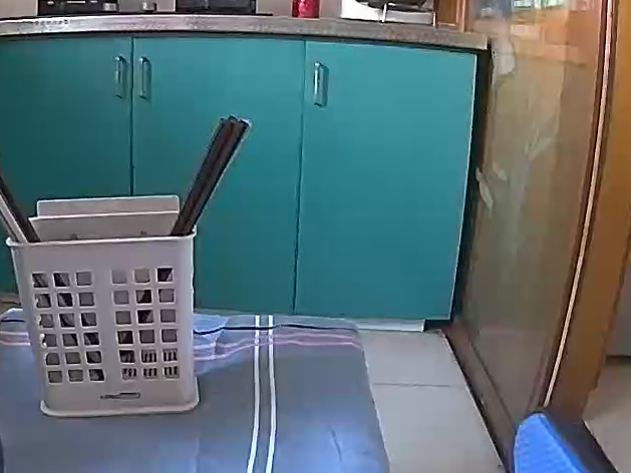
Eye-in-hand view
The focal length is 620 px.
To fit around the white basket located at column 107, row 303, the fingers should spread 134 mm.
